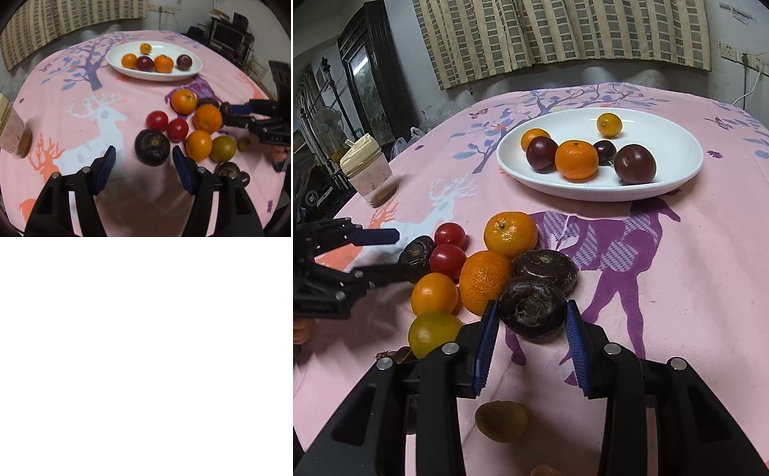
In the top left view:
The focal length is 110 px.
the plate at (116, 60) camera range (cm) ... 26.3
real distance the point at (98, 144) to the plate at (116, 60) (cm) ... 22.7
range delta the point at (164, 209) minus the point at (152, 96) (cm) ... -10.0
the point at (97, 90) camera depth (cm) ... 20.8
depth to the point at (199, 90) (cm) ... 21.8
